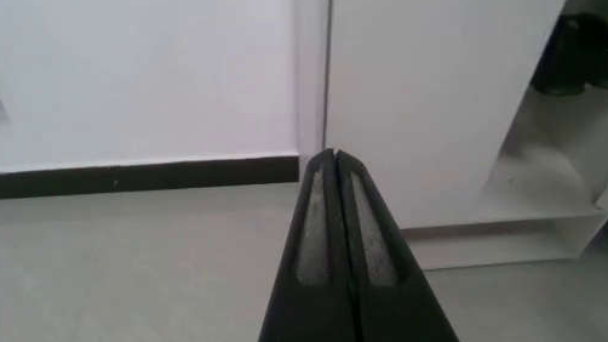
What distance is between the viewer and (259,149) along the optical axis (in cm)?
70.0

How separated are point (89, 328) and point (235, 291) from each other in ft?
0.69

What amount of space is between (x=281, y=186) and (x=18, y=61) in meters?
0.45

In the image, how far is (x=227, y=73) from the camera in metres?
0.60

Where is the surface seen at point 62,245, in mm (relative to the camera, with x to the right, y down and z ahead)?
(-397, 123, 638)

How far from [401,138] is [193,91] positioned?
34.6 cm

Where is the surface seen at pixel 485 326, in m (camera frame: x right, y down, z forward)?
(0.264, 0.227, 0.566)

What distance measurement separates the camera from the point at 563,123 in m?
0.62

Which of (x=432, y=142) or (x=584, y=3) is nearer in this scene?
(x=432, y=142)

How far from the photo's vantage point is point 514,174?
60.0 centimetres

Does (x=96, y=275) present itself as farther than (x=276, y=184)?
No

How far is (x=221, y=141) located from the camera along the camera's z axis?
2.229ft

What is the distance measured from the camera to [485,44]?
369 millimetres

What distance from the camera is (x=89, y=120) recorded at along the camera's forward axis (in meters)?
0.62

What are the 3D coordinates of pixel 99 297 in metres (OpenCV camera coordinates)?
(-0.305, 0.189, 0.578)

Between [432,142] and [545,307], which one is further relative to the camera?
[545,307]

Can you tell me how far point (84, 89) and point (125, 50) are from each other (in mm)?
94

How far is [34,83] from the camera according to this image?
1.895 ft

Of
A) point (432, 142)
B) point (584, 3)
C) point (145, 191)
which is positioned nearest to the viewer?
point (432, 142)

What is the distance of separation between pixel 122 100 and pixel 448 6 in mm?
487

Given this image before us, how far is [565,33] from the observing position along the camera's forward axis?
0.50 metres

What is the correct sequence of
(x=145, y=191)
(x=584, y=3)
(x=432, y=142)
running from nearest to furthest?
(x=432, y=142)
(x=584, y=3)
(x=145, y=191)

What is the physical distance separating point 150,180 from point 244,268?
9.49 inches
